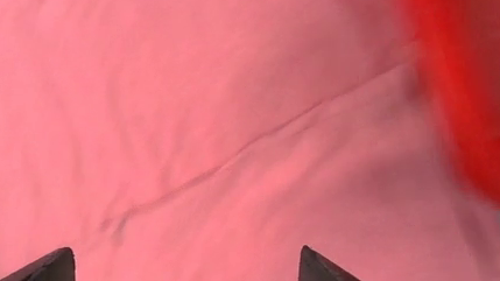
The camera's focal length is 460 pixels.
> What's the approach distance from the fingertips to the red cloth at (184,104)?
0.131 m
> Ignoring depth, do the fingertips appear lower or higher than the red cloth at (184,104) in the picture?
lower
